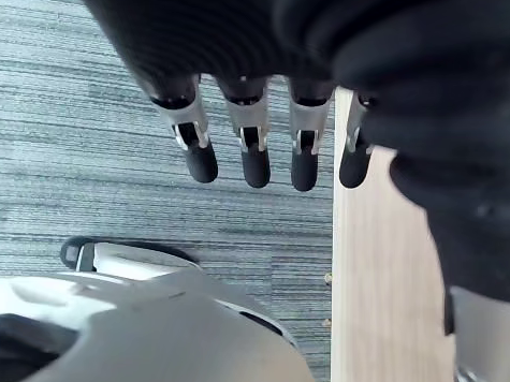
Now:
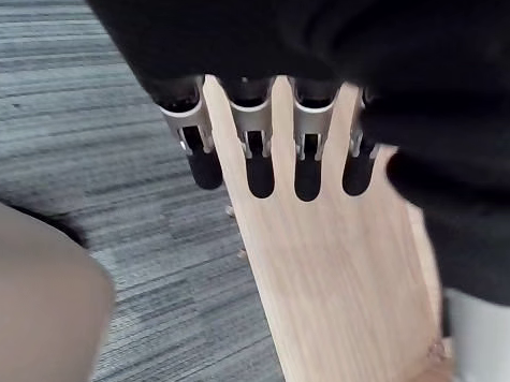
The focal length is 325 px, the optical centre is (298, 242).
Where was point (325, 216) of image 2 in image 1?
[422, 316]
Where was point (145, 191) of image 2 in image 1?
[263, 241]
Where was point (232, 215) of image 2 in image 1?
[329, 283]
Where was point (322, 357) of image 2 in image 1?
out of view
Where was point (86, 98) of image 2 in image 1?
hidden
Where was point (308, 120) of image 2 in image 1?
on the gripper
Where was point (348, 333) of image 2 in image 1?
out of view
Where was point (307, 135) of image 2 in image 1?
on the gripper
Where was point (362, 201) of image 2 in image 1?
hidden
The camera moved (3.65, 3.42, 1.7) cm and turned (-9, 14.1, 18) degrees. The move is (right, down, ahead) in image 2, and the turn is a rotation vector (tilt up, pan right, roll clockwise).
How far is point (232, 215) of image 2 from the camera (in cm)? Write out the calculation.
In image 1: (329, 283)
Lens distortion: small
With the camera's turn undone = (329, 283) rotated by (9, -14.1, -18) degrees = (253, 233)
Parallax in x = 253 - 232 = 21 px
Pixels from centre = 253 - 298 = -45 px
Depth = (focal length × move right - pixels from centre × move ahead) / parallax = (325 × 3.65 - (-45) × 1.7) / 21 = (1186.25 - (-76.5)) / 21 = 1262.75 / 21 = 60.1 cm
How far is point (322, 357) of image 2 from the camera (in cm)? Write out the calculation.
In image 1: out of view, so can't triangulate
Estimated depth ≈ 60.4 cm
